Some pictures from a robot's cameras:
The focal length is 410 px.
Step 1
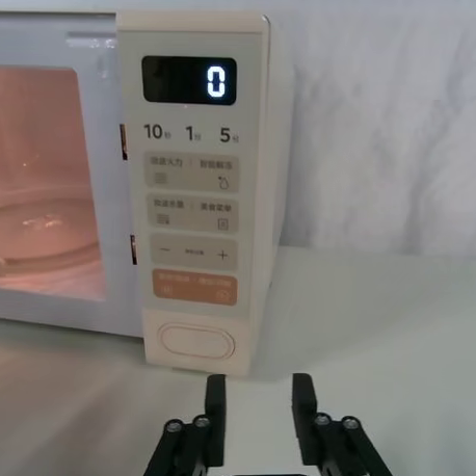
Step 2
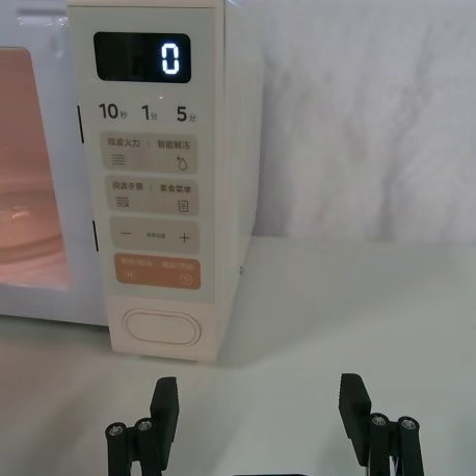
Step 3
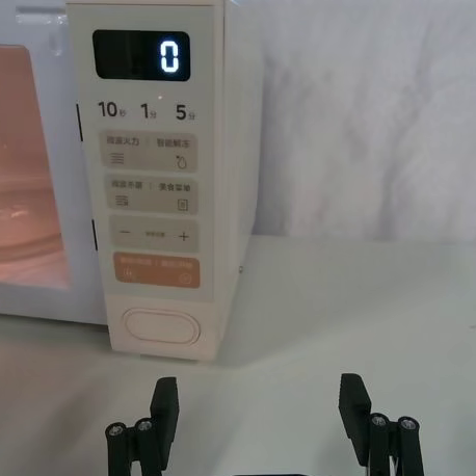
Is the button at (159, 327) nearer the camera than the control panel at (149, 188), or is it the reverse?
the control panel
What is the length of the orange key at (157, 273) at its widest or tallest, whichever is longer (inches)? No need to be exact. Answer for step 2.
about 2 in
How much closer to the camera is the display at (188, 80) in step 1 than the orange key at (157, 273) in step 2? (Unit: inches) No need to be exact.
2 in
